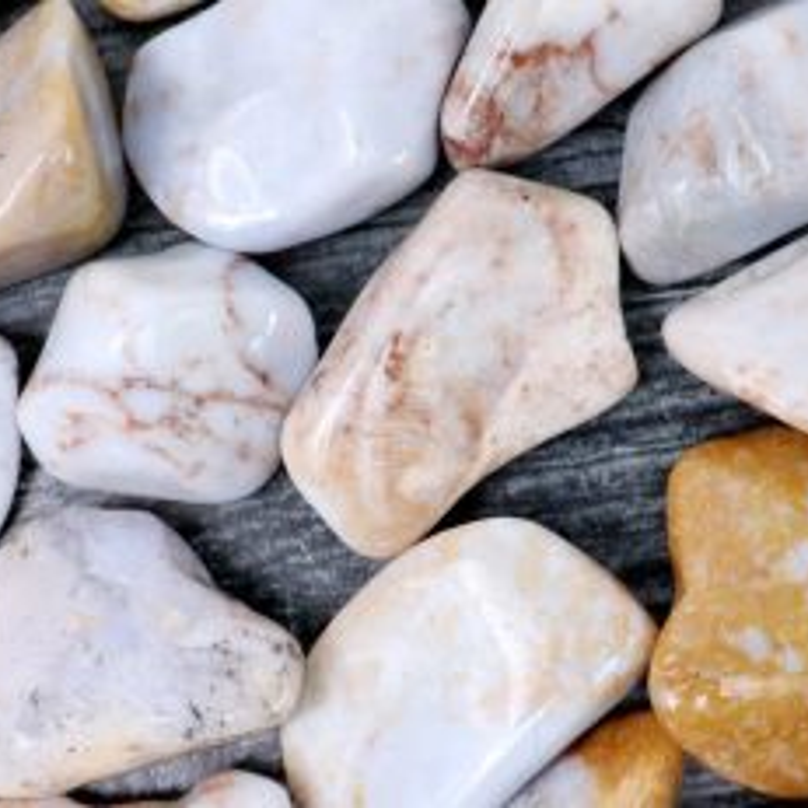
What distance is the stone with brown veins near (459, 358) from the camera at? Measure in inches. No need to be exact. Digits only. 8
